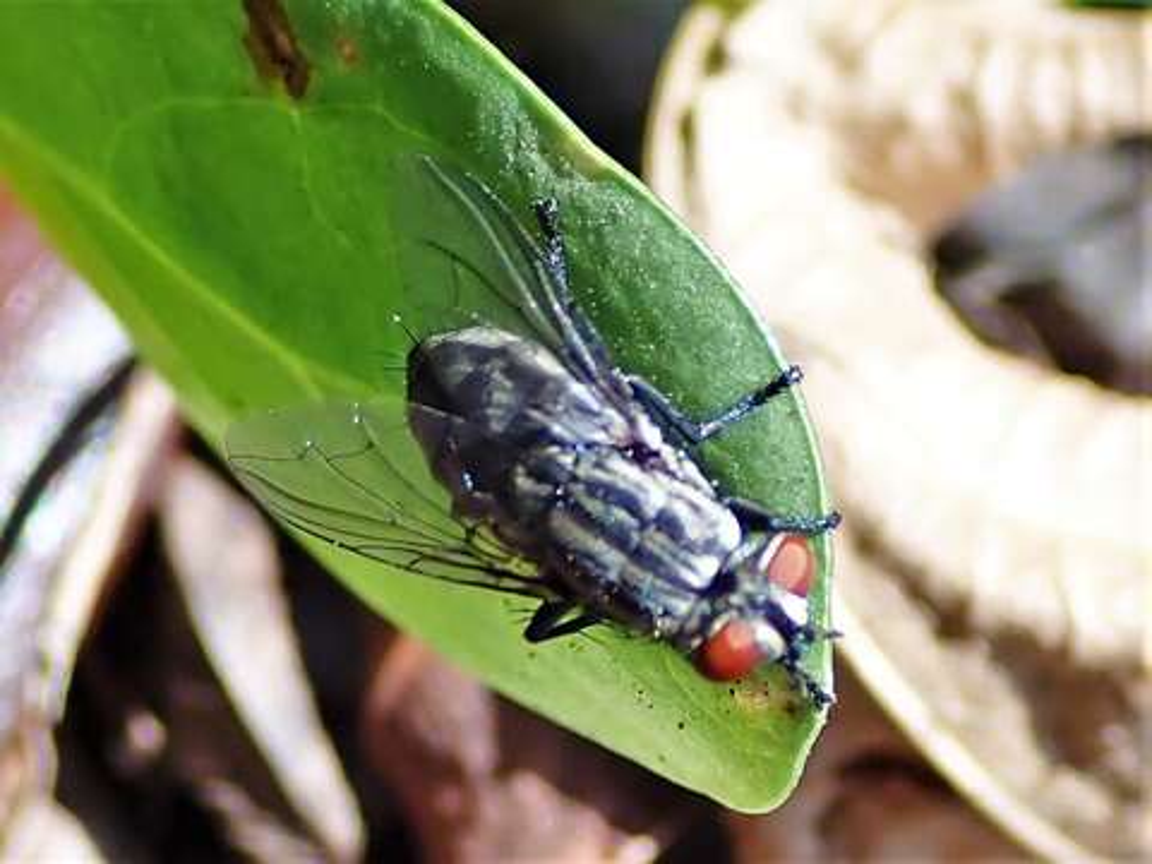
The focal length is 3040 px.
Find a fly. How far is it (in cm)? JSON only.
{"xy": [550, 476], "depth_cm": 7.3}
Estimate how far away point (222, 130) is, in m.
0.07
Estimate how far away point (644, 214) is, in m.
0.06
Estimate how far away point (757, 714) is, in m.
0.07
